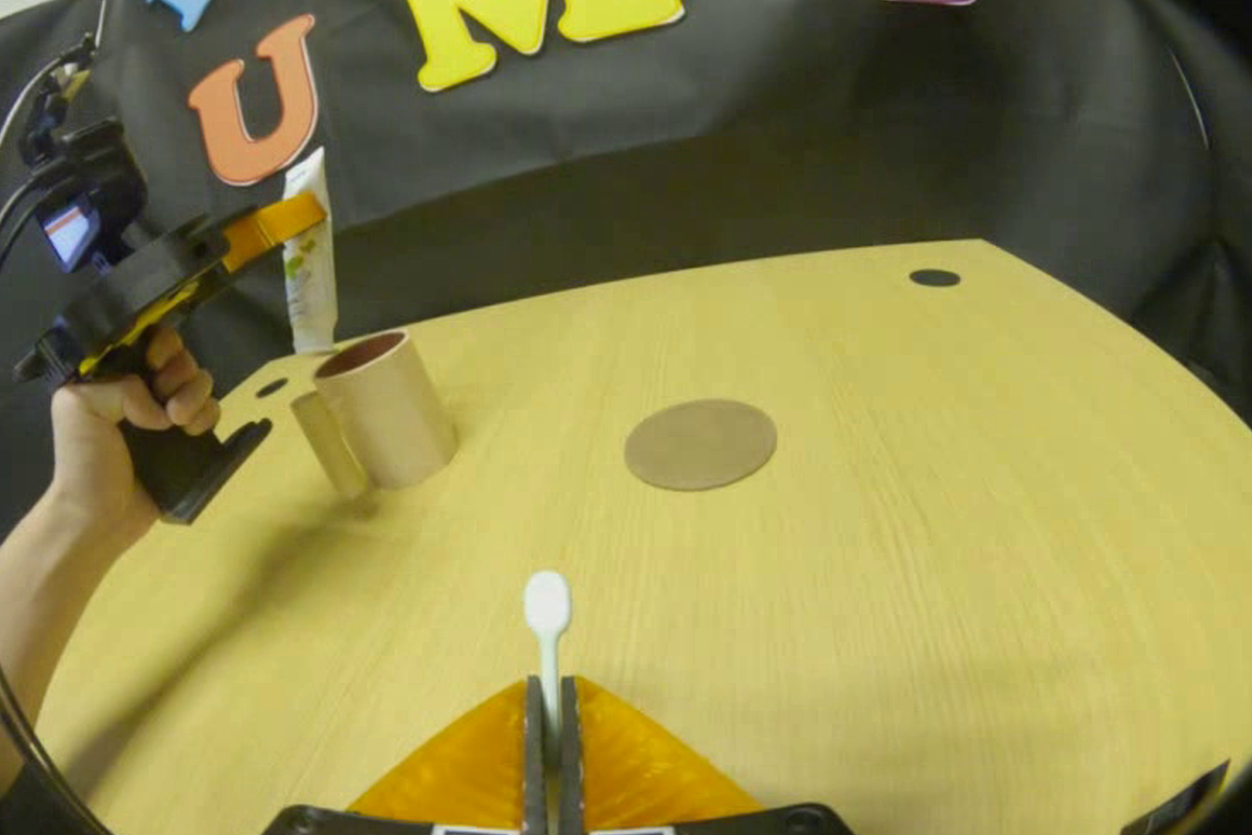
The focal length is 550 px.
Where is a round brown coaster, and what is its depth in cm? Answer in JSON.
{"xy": [701, 443], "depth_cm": 33.9}
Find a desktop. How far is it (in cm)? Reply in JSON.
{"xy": [919, 576], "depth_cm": 20.4}
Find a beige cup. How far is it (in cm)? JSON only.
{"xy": [388, 407], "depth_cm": 35.2}
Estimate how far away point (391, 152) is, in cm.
64.9
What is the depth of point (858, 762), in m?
0.144
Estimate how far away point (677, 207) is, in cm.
61.0
